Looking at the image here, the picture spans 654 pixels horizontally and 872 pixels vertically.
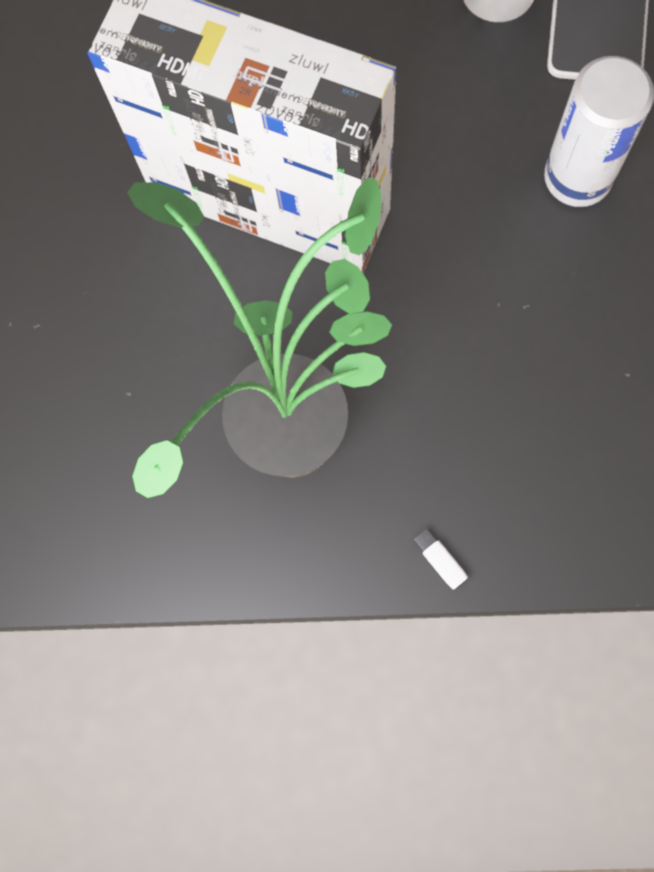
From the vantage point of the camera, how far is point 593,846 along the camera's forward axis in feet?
5.185

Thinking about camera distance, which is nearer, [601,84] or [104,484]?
[601,84]

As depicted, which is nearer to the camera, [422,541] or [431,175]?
[422,541]

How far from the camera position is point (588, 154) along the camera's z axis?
77.7cm

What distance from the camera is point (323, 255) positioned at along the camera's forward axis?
2.797ft

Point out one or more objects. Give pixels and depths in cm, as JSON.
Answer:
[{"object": "box", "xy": [249, 117], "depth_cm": 67.1}]

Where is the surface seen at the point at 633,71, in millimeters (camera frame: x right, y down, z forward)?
(204, -242, 740)

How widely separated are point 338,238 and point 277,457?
0.171 meters

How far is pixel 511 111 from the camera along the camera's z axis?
883mm

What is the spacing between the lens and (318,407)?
758 mm

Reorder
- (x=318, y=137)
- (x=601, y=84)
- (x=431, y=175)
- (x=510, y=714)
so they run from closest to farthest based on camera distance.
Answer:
(x=318, y=137), (x=601, y=84), (x=431, y=175), (x=510, y=714)

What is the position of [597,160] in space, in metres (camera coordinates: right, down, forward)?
(0.190, -0.194, 0.783)

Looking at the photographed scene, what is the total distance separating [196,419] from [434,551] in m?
0.305

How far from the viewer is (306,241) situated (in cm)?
83.7

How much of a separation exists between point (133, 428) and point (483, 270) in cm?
29.4

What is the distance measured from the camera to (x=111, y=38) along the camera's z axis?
0.674 metres

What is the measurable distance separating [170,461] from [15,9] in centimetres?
56.4

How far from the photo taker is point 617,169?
2.672ft
